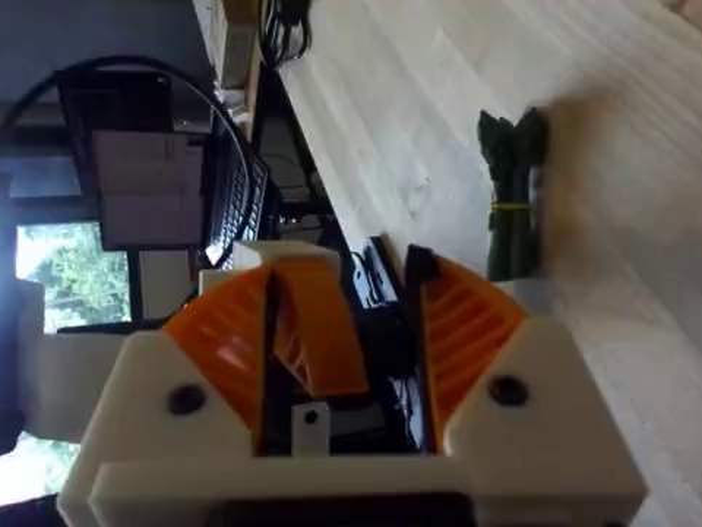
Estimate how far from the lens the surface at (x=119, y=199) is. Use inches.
about 45.2 inches
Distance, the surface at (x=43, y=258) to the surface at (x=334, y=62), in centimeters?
about 285.0 centimeters
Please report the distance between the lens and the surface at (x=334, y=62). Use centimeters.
about 62.1 centimeters
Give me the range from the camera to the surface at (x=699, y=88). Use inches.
about 9.1 inches
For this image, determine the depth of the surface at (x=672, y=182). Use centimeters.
about 24.5 centimeters
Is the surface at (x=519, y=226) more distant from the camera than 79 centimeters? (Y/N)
N
